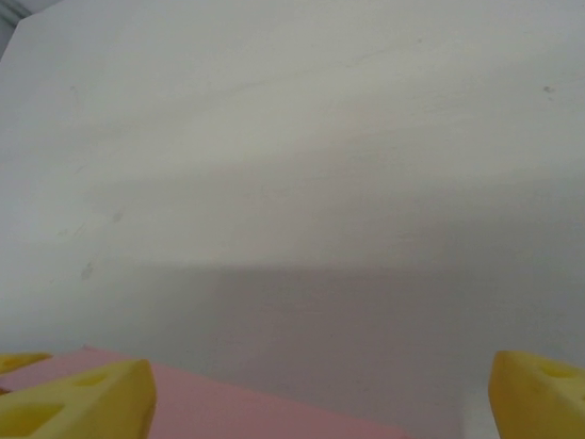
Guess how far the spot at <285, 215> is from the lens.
Close to 284 millimeters.
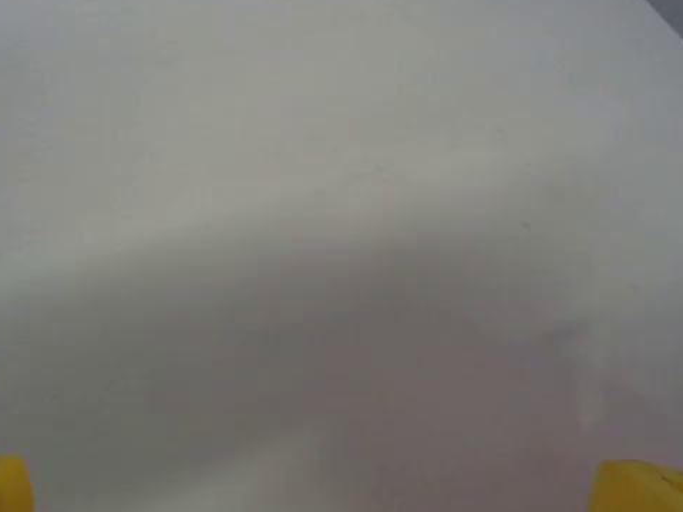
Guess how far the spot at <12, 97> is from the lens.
Close to 236 millimeters.
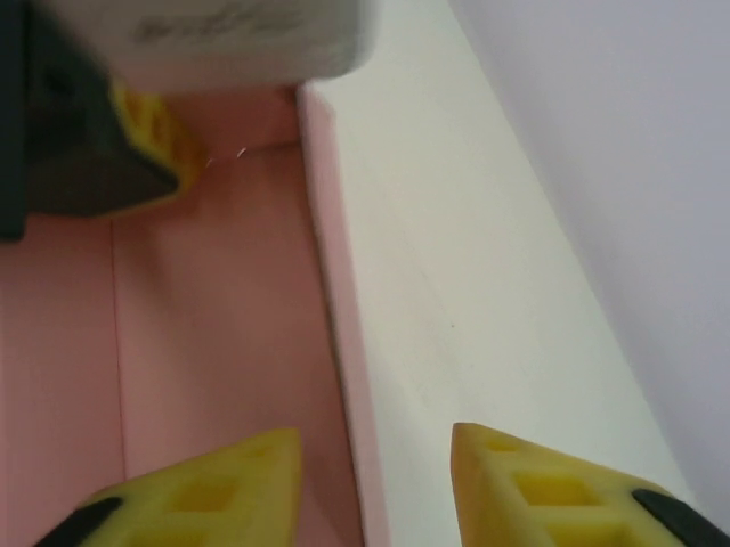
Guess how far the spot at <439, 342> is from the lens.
Close to 313 millimeters.
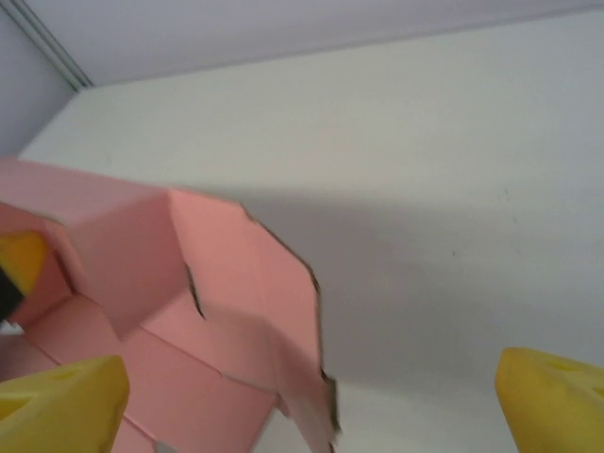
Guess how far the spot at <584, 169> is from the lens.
Close to 292 millimeters.
